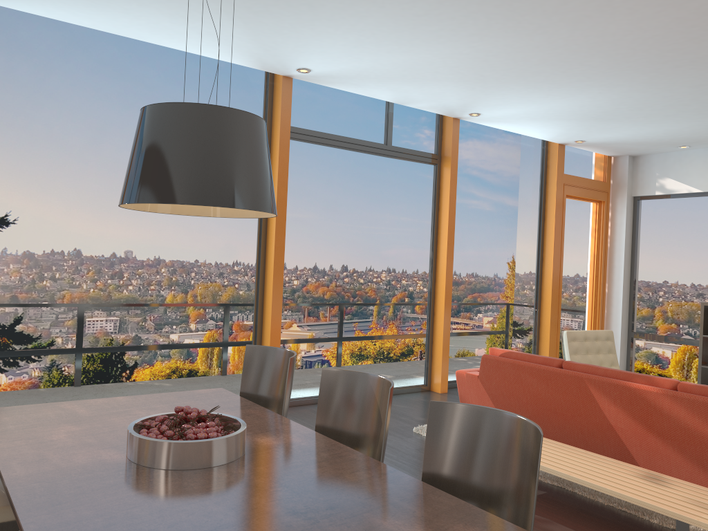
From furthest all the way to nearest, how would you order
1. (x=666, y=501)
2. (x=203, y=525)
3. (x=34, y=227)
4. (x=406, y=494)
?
(x=34, y=227) → (x=666, y=501) → (x=406, y=494) → (x=203, y=525)

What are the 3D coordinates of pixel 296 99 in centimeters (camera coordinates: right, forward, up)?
(-57, 601, 158)

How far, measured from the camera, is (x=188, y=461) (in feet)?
6.82

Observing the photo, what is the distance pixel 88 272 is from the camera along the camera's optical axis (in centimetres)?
493

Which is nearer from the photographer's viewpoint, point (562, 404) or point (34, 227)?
point (562, 404)

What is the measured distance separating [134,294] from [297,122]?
7.43 feet

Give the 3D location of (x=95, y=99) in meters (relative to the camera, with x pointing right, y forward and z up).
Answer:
(-2.08, 4.92, 1.29)

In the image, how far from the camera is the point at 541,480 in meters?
4.23

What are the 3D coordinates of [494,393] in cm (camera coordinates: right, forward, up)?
(103, 453, -98)

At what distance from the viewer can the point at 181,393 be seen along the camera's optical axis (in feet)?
10.6

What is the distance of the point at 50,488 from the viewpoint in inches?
73.3

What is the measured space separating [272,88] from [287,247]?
152 centimetres

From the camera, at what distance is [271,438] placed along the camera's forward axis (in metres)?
2.50

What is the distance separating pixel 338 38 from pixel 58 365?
3348mm

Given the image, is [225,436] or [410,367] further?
[410,367]

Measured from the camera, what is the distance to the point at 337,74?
5580 mm

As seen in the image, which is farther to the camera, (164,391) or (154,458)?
(164,391)

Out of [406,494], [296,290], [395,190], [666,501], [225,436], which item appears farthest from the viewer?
[395,190]

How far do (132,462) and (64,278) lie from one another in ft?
10.3

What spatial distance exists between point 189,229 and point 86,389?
156 centimetres

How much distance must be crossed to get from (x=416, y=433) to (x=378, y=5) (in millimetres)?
3418

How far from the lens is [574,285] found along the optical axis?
8600 mm

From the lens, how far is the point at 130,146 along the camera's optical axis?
16.7 ft
